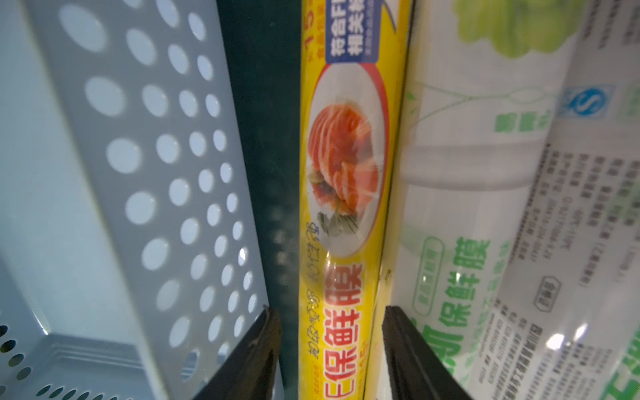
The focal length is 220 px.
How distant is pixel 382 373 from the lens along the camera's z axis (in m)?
0.10

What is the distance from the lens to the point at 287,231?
14.1 centimetres

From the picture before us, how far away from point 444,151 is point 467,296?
0.158 feet

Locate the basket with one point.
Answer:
(156, 173)

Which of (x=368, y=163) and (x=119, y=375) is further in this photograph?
(x=119, y=375)

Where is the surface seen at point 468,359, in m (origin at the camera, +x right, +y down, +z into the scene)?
(0.057, 0.060, 0.088)

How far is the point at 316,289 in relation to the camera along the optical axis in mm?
99

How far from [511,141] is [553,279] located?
46 millimetres

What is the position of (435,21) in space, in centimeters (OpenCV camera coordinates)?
(3.3, -4.9, 6.7)

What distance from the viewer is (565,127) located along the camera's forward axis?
0.07m

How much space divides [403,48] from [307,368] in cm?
13.9

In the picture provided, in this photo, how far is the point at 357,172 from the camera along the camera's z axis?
0.271 ft

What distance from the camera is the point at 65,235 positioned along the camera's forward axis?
0.561ft

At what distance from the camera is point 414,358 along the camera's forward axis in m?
0.07

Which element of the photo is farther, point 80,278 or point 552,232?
point 80,278

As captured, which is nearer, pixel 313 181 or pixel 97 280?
pixel 313 181

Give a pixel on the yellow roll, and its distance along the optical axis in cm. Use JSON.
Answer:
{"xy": [346, 167], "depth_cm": 8.3}

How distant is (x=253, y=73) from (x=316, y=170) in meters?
0.07

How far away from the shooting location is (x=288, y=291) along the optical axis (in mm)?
154
